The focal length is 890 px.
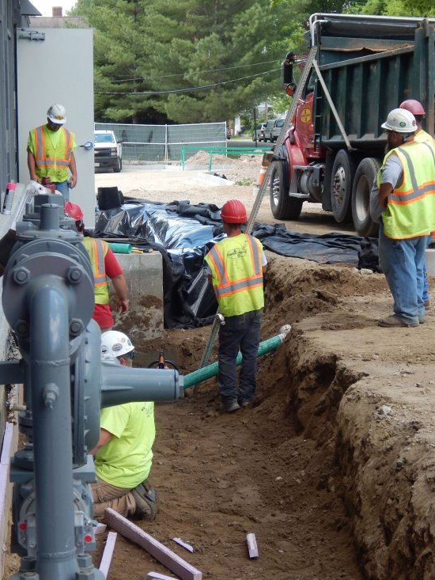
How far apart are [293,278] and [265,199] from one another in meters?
10.9

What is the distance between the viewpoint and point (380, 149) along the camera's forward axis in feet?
39.7

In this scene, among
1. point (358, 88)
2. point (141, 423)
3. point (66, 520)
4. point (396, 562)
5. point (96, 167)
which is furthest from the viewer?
point (96, 167)

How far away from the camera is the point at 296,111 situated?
15899 mm

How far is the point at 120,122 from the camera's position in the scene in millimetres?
51950

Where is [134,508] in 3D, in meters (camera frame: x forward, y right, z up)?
(5.91, -0.56, -1.45)

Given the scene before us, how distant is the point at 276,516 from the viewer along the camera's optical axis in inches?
242

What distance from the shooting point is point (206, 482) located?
6925 millimetres

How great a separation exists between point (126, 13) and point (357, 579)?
5079 centimetres

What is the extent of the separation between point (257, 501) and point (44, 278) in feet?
16.6

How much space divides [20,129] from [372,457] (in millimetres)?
9161

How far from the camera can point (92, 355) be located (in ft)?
5.88

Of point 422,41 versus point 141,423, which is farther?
point 422,41

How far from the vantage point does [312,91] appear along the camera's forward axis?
15038 millimetres

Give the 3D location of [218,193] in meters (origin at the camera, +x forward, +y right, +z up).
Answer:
(23.86, 0.03, 2.60)

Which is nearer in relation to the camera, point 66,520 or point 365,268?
point 66,520

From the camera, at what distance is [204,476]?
705 centimetres

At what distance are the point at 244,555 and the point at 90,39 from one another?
361 inches

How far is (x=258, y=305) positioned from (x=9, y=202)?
2742mm

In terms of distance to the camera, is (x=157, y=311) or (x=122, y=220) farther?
(x=122, y=220)

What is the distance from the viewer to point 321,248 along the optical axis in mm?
11876

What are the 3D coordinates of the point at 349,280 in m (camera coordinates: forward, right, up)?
(10.12, 1.50, 0.11)

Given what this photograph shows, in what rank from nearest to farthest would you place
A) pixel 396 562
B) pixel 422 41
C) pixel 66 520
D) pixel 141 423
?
pixel 66 520 → pixel 396 562 → pixel 141 423 → pixel 422 41
